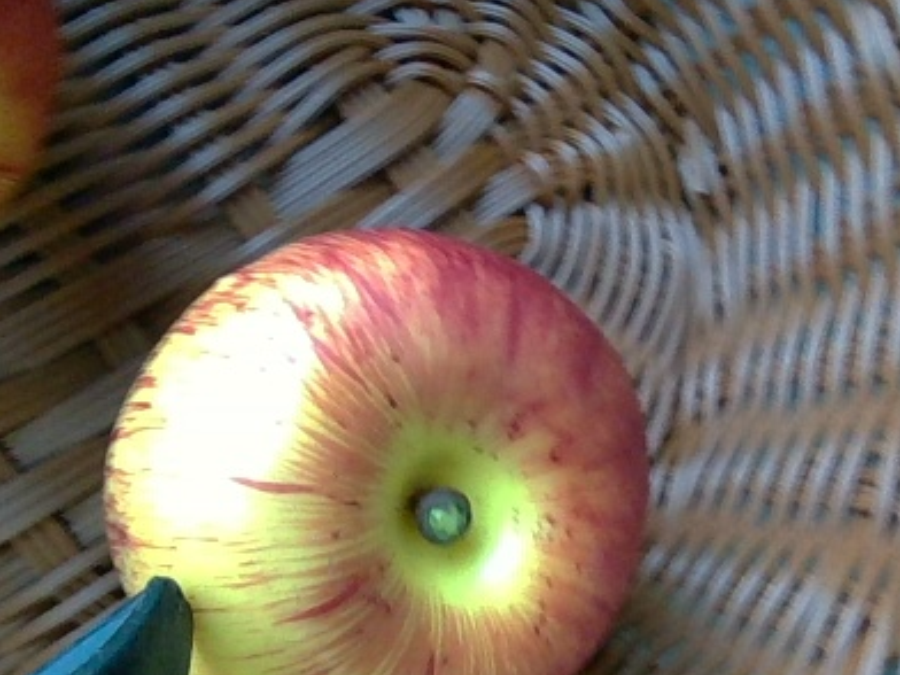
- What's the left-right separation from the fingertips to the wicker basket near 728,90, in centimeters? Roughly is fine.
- My estimate is 4 cm to the right.
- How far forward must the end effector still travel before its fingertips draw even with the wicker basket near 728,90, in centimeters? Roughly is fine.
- 12 cm along the approach axis.
